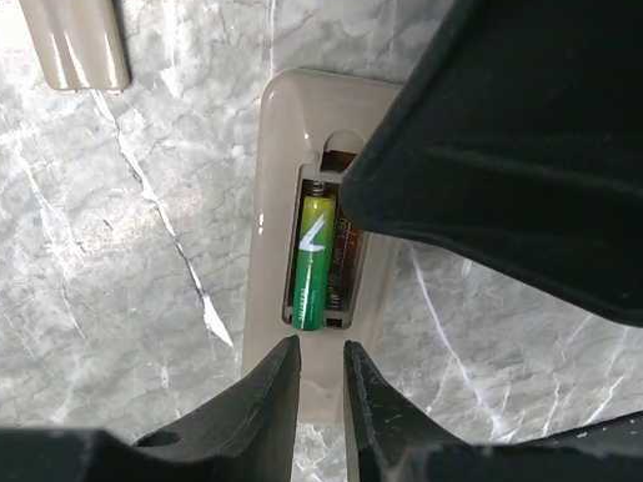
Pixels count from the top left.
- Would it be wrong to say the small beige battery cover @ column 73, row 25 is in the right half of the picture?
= yes
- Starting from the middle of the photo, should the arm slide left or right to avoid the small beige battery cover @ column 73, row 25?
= right
